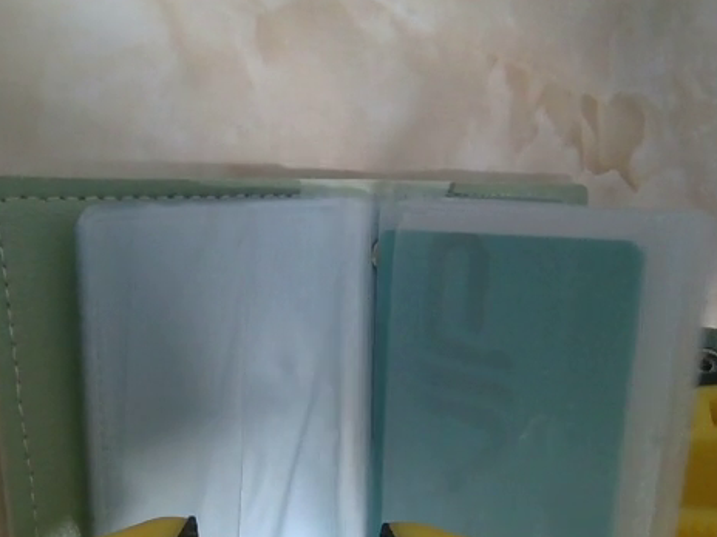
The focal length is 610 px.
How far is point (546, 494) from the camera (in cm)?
11.2
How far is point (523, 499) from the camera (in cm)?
11.5
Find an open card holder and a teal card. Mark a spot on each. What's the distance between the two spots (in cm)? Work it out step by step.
Open card holder: at (34, 371), depth ≈ 9.7 cm
Teal card: at (512, 398), depth ≈ 11.6 cm
Gap across the image ≈ 8.4 cm
Depth gap = 11.6 - 9.7 = 1.9 cm
Total distance = sqrt(gap across the image^2 + depth gap^2) = sqrt(8.4^2 + 1.9^2) = 8.6 cm
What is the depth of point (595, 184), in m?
0.19
